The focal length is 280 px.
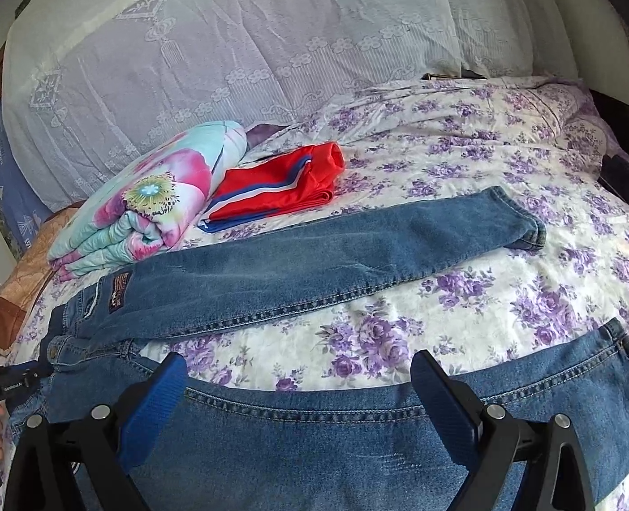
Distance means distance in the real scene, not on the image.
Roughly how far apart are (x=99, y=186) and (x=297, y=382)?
0.969 metres

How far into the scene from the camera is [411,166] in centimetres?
41.9

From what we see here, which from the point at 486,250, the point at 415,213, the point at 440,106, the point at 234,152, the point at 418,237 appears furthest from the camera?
the point at 234,152

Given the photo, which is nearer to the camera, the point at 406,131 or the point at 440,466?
the point at 440,466

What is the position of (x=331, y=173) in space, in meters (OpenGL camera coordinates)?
(0.027, 0.124, -0.405)

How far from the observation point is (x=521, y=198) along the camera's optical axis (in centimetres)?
28.9

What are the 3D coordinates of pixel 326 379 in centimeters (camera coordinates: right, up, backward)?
(0.9, -8.6, -18.0)

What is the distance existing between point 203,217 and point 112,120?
1.884 ft

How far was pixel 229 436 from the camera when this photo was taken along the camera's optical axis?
0.149m

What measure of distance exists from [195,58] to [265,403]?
0.750 metres

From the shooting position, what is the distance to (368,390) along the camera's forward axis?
160mm

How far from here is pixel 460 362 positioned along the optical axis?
0.517 feet

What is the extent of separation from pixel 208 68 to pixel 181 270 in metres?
0.557

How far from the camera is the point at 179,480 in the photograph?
0.122 meters

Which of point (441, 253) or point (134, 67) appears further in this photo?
point (134, 67)

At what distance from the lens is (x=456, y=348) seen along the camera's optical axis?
0.167 m

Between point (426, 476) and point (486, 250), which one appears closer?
point (426, 476)

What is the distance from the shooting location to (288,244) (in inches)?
11.82

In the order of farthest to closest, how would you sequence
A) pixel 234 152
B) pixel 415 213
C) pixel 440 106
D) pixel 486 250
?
pixel 234 152
pixel 440 106
pixel 415 213
pixel 486 250

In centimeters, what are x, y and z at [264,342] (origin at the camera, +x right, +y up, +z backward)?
(-4.1, -7.2, -21.8)

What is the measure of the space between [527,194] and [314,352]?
34.6 centimetres

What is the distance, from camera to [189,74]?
1.793ft

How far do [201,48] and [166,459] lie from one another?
2.578ft
